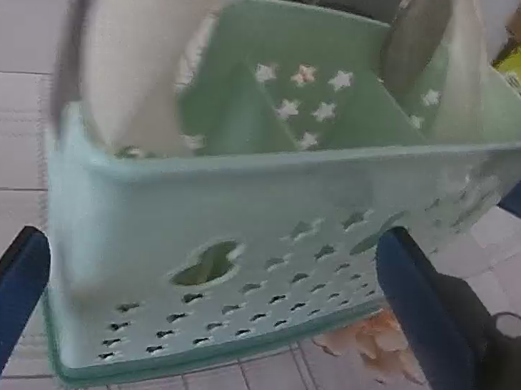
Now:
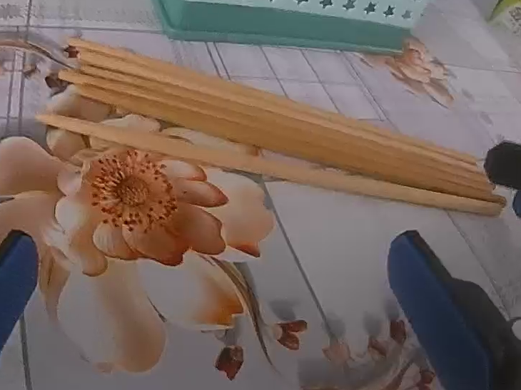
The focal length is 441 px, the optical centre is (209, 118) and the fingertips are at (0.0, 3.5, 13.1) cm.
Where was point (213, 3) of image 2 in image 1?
[111, 364]
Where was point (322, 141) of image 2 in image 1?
out of view
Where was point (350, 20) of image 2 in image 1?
[314, 319]
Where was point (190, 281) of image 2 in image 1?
out of view
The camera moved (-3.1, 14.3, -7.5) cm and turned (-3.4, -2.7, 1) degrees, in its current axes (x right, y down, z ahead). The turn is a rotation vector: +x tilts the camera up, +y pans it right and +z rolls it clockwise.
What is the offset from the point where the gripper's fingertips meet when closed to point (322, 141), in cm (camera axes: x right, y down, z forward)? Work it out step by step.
In image 1: out of view, so can't triangulate
Depth by eye: about 19.3 cm
Right of the camera: about 5.1 cm
Down from the camera: about 1.0 cm
Offset = (right, down, depth) - fingertips = (5.1, 1.0, 19.3) - (0.0, 3.5, 13.1) = (5.1, -2.5, 6.2) cm
Between the fingers? no
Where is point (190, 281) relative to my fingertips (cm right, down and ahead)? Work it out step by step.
In image 1: out of view, so can't triangulate
Depth by eye: about 13.6 cm
Right of the camera: about -0.6 cm
Down from the camera: about 5.3 cm
Offset = (right, down, depth) - fingertips = (-0.6, 5.3, 13.6) - (0.0, 3.5, 13.1) = (-0.6, 1.8, 0.5) cm
Between the fingers? no
